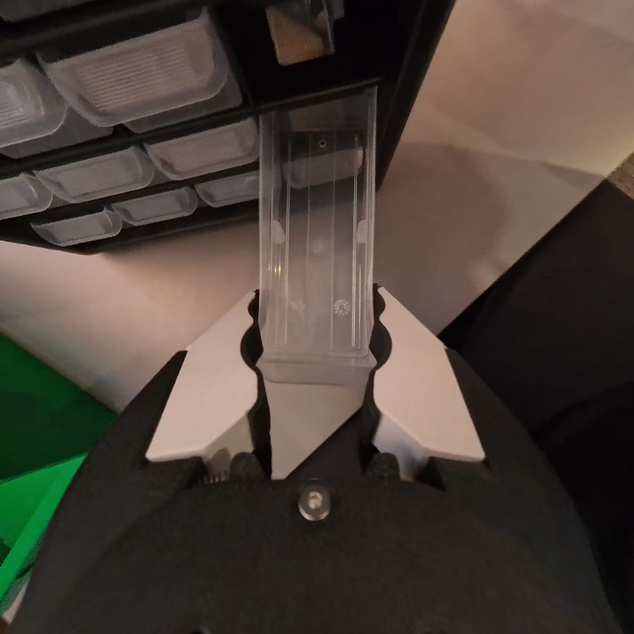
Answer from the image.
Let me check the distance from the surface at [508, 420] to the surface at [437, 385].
around 1.8 cm

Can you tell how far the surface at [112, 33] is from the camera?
around 8.1 cm

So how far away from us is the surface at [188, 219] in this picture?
around 22.1 cm

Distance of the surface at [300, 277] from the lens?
around 14.5 cm

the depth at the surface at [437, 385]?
around 7.7 cm

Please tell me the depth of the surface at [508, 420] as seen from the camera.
around 6.8 cm

